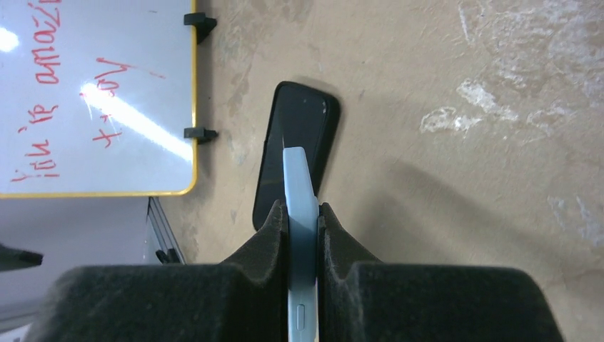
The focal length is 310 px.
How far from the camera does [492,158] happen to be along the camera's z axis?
0.149 metres

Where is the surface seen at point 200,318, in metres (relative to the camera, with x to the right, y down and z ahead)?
(-0.010, 0.015, 0.031)

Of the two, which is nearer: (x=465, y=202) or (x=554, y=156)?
(x=554, y=156)

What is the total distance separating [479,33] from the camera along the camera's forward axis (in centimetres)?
15.4

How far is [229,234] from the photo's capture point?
1.284 feet

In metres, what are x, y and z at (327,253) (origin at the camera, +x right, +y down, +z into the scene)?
(0.007, 0.023, 0.087)

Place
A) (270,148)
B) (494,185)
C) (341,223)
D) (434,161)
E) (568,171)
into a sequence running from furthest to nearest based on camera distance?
1. (270,148)
2. (341,223)
3. (434,161)
4. (494,185)
5. (568,171)

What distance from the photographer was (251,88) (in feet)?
1.117

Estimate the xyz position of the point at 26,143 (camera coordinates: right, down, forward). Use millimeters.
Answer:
(-361, -36, 409)

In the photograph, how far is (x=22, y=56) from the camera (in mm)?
410

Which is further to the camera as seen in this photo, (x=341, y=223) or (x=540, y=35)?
(x=341, y=223)

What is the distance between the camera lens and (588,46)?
12.1 centimetres

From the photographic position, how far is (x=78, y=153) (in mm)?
411

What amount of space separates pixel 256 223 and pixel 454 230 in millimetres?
195

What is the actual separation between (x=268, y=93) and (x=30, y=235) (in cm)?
62.8

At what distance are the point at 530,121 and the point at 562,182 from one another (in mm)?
29

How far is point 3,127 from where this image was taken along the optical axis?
40.7cm

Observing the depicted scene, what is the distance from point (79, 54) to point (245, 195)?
0.299 m

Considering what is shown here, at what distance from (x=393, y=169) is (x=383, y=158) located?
0.036 feet

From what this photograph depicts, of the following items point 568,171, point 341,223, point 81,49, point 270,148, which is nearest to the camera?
point 568,171

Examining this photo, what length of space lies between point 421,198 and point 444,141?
0.035 m

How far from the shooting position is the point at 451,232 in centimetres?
16.6

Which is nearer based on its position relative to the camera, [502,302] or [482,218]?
[502,302]
